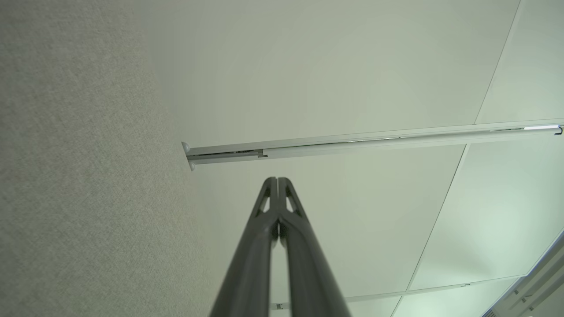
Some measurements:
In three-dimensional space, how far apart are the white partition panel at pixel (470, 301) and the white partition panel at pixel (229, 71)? 206.8 centimetres.
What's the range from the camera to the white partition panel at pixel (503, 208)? 99.0 centimetres.
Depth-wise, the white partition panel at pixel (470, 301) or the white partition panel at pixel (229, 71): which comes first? The white partition panel at pixel (229, 71).
